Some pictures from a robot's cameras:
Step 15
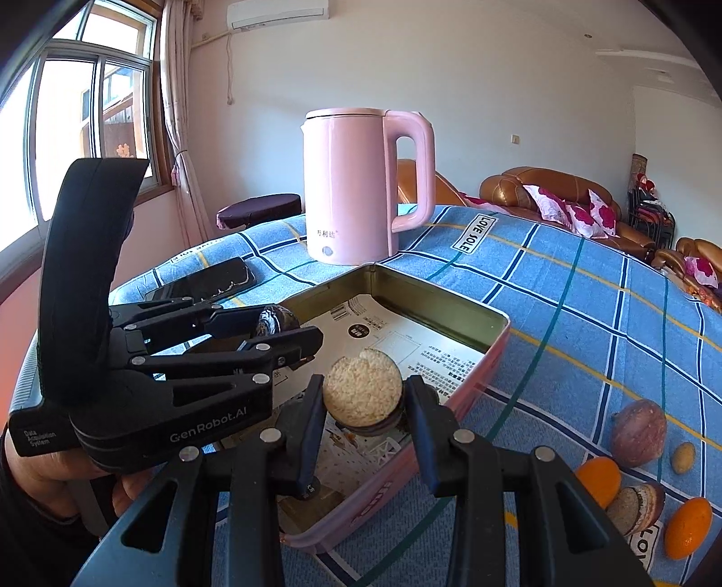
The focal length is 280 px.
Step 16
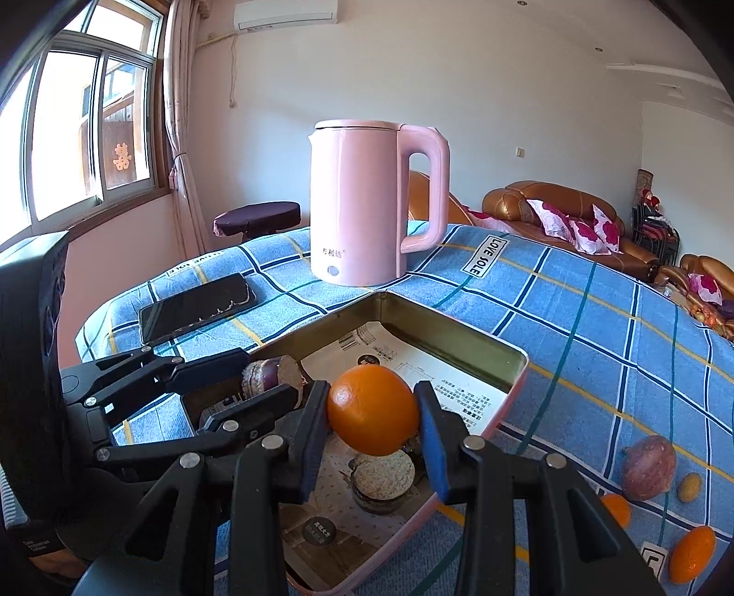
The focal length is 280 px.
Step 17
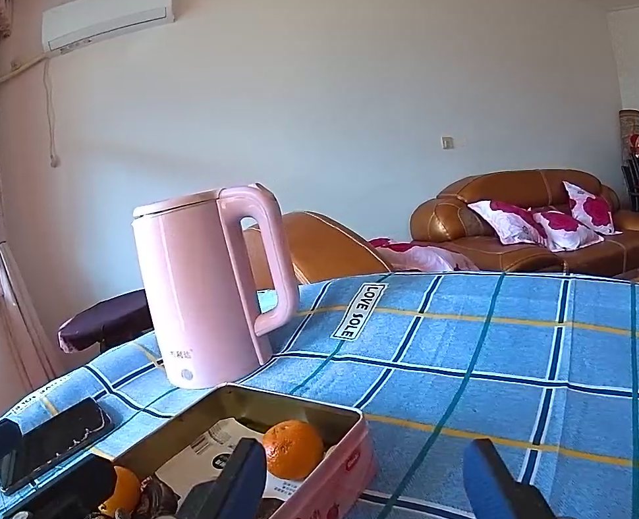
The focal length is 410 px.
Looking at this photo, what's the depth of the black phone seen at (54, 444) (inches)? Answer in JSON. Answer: {"answer_in": 13.2}
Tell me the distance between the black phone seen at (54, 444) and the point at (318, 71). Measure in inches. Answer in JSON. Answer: {"answer_in": 98.9}
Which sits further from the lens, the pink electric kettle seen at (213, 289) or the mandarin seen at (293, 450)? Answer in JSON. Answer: {"answer": "pink electric kettle"}
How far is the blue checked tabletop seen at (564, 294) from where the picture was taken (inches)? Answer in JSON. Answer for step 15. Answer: {"answer_in": 10.5}
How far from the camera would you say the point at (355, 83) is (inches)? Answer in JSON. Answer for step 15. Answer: {"answer_in": 64.8}
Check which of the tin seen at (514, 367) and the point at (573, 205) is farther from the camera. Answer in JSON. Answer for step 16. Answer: {"answer": "point at (573, 205)"}
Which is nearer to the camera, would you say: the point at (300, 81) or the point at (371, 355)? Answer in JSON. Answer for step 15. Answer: {"answer": "point at (371, 355)"}
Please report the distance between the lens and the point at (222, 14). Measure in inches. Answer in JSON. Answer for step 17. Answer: {"answer_in": 85.5}
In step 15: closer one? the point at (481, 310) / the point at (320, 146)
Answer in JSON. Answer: {"answer": "point at (481, 310)"}
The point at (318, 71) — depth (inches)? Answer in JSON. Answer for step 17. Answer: {"answer_in": 94.8}
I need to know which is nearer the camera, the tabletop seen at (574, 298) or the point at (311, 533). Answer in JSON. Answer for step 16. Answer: {"answer": "point at (311, 533)"}
